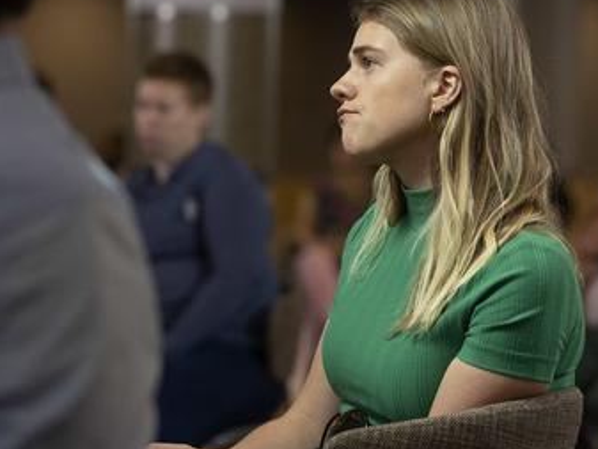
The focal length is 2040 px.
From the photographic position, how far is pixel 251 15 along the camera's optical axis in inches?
277

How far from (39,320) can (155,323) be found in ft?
0.53

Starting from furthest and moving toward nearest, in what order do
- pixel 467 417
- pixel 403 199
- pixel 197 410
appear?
pixel 197 410 → pixel 403 199 → pixel 467 417

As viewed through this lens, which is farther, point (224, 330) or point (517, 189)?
point (224, 330)

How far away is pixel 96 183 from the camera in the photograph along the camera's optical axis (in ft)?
4.69

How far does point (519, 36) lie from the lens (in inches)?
108

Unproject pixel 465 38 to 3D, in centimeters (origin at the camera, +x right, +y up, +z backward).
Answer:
(22, 25, -270)

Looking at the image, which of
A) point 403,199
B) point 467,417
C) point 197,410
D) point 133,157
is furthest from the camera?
point 133,157

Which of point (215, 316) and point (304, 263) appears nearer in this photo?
point (215, 316)

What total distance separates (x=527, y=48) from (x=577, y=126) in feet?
44.0

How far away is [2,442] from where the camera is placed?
1340mm

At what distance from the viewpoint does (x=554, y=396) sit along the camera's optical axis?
2.48 meters

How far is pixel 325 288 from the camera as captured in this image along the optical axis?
23.5 ft

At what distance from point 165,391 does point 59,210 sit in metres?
3.55

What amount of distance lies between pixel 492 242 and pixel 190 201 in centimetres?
251

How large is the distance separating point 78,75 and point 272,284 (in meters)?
11.7

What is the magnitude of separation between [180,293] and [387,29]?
2.37 metres

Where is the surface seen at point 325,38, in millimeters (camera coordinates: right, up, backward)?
(215, 1507, -16426)

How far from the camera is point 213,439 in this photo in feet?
15.8

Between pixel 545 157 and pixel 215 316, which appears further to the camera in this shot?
pixel 215 316

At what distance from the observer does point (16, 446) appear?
1342 mm

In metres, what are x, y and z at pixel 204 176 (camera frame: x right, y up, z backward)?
(-0.23, 0.12, -5.08)

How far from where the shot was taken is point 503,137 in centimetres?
271
